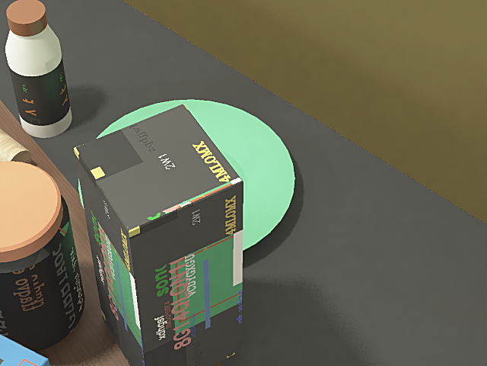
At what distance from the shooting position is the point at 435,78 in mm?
1070

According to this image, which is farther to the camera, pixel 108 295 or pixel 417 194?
pixel 417 194

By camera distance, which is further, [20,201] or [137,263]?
[20,201]

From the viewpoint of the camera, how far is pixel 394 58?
1.094 meters

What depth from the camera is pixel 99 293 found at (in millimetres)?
754

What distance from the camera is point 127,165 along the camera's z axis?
62.9 cm

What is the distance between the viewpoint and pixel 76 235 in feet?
2.733

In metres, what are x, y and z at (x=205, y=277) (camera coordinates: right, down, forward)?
(-0.024, 0.060, 0.673)

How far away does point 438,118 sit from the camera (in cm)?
110.3

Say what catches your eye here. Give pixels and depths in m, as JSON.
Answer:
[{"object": "bottle", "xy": [36, 70], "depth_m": 0.842}]

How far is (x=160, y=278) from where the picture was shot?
2.122 ft

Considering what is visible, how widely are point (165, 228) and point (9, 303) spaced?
0.157 meters

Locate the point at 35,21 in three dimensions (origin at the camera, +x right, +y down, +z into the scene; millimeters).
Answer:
(-160, -124, 815)

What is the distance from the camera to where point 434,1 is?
1.009 m

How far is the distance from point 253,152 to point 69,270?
215mm

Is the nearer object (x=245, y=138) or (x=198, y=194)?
(x=198, y=194)

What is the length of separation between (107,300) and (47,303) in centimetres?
4.1

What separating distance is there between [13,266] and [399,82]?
55.3cm
